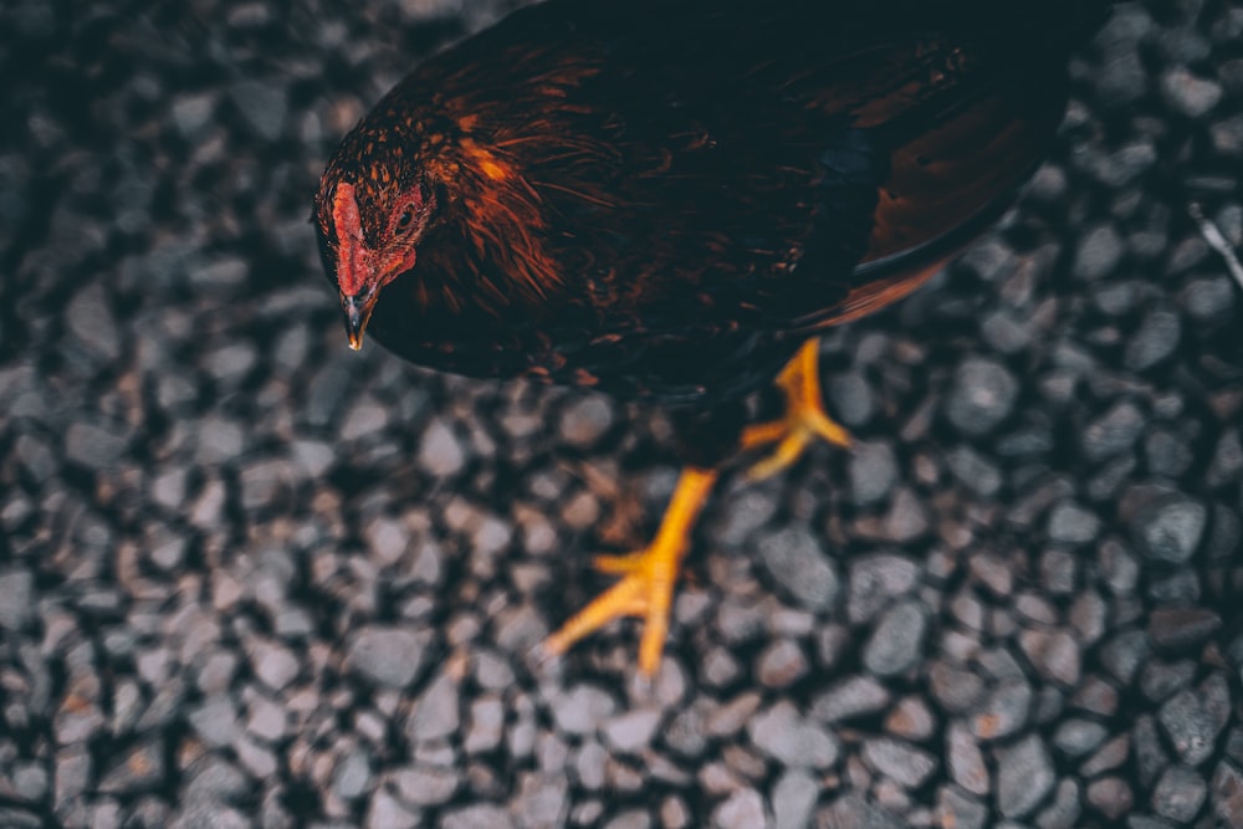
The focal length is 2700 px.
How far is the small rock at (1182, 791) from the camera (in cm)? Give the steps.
Edges: (1192, 768), (1166, 819)
Actual span ~ 2.4 cm
Span in the image = sqrt((1192 - 1166)**2 + (819 - 768)**2) = 57 px
Distance = focal length * actual span / span in the image = 2700 * 2.4 / 57 = 113.7 cm
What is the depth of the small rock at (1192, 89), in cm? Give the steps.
Edges: (1161, 78), (1217, 103)
Actual span ~ 2.8 cm
Span in the image = sqrt((1217 - 1161)**2 + (103 - 78)**2) = 61 px
Distance = focal length * actual span / span in the image = 2700 * 2.8 / 61 = 123.9 cm
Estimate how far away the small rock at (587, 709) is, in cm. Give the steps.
Edges: (551, 708), (615, 708)
Actual span ~ 2.9 cm
Span in the image = 615 - 551 = 64 px
Distance = focal length * actual span / span in the image = 2700 * 2.9 / 64 = 122.3 cm
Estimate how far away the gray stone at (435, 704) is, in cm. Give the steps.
Edges: (439, 676), (439, 739)
Actual span ~ 2.8 cm
Span in the image = 739 - 676 = 63 px
Distance = focal length * actual span / span in the image = 2700 * 2.8 / 63 = 120.0 cm
